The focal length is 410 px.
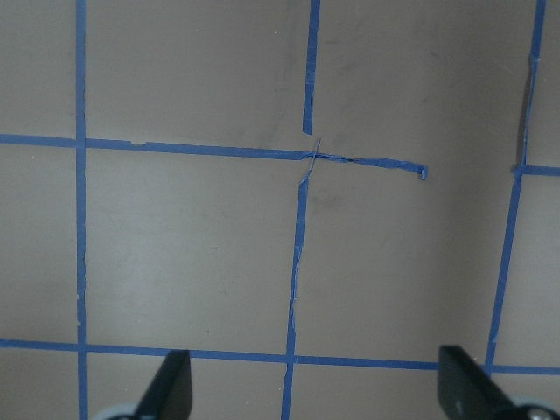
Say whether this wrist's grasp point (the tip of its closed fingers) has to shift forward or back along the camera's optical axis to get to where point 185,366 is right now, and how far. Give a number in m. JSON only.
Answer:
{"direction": "back", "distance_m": 0.023}

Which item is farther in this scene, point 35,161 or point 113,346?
point 113,346

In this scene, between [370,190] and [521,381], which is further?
[521,381]

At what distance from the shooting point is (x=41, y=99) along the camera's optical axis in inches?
16.87

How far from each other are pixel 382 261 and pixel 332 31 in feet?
0.831

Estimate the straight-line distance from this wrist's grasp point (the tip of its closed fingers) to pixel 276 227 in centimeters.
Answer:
29.5

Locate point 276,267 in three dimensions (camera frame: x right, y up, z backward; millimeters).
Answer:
(-6, -63, -460)

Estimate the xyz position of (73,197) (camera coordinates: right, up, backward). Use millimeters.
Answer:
(-228, 16, -445)

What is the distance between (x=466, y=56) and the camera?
0.426 metres

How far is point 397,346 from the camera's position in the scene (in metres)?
0.476

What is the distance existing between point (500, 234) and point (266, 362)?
0.305 meters

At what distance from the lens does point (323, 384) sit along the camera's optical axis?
48.2 cm

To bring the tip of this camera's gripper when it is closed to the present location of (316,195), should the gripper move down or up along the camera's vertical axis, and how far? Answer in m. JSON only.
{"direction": "up", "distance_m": 0.075}

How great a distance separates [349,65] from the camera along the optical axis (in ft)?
1.399

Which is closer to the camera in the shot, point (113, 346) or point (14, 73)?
point (14, 73)

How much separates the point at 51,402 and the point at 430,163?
0.522m

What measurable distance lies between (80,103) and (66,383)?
32.4cm

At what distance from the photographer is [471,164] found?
0.444 meters

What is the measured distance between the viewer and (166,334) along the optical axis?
1.543 feet

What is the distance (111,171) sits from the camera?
1.446ft

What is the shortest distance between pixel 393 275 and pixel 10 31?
1.593ft

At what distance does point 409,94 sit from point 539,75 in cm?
13.9

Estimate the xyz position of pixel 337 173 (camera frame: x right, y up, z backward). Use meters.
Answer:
(0.061, 0.041, -0.444)

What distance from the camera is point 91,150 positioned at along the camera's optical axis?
437 millimetres

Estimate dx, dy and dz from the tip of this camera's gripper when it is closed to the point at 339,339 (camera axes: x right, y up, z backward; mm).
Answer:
(56, -91, -313)
